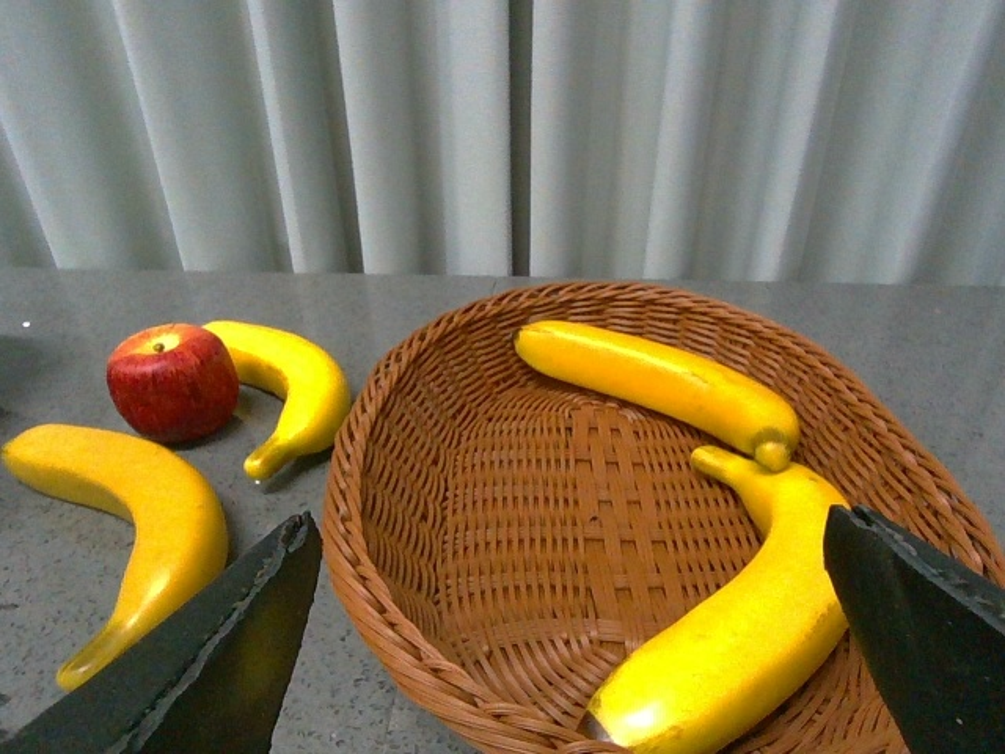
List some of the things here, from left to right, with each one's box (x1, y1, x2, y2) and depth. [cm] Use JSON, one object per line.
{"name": "yellow banana", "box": [2, 424, 228, 691], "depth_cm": 28.1}
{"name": "red apple", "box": [107, 324, 239, 443], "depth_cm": 35.5}
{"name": "yellow banana", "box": [204, 320, 350, 481], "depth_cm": 37.5}
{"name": "brown wicker basket", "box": [323, 283, 1005, 754], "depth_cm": 30.4}
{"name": "yellow banana", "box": [515, 320, 799, 471], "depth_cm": 34.3}
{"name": "yellow banana", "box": [581, 446, 846, 754], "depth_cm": 19.5}

